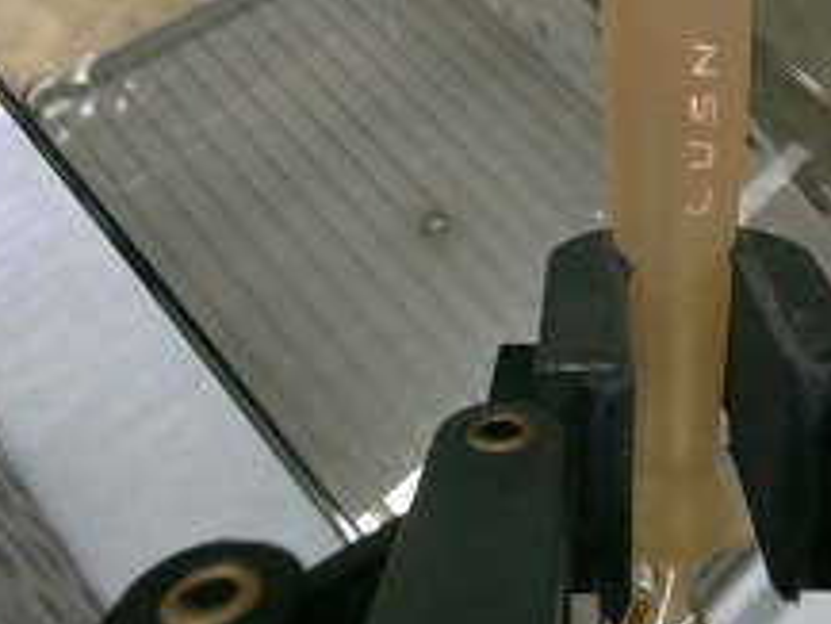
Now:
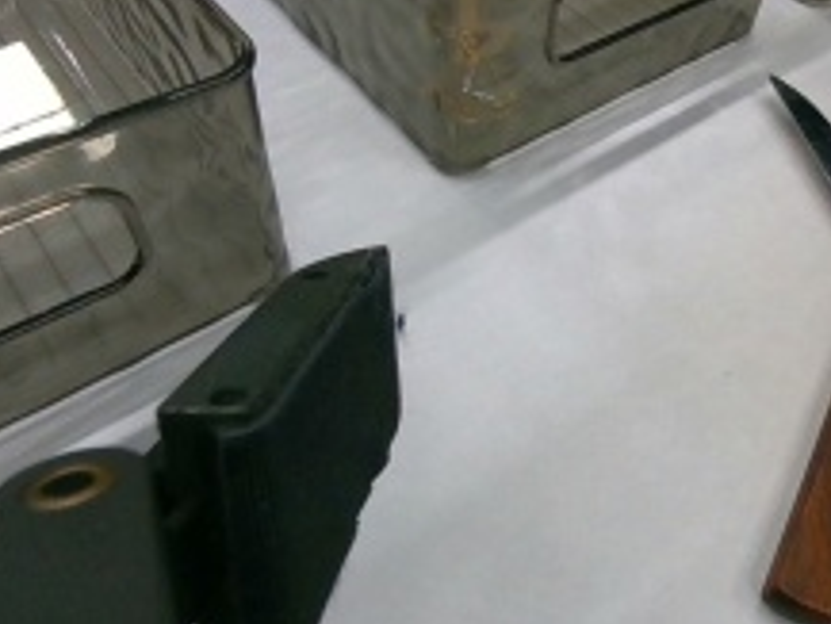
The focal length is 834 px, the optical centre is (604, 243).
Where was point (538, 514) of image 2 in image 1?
out of view
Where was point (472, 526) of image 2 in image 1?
out of view
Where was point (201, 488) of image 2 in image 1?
on the gripper
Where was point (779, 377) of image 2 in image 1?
out of view
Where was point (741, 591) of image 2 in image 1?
out of view
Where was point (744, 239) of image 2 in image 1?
out of view
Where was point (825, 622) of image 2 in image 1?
out of view
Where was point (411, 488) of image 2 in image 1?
out of view
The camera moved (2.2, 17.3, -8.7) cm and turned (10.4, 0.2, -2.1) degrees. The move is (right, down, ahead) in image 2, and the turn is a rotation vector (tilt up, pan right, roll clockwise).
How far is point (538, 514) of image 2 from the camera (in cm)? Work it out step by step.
Match in image 1: out of view, so can't triangulate
Depth ~ 19.6 cm
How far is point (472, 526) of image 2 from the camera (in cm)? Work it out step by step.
Match in image 1: out of view, so can't triangulate
Depth ~ 19.2 cm
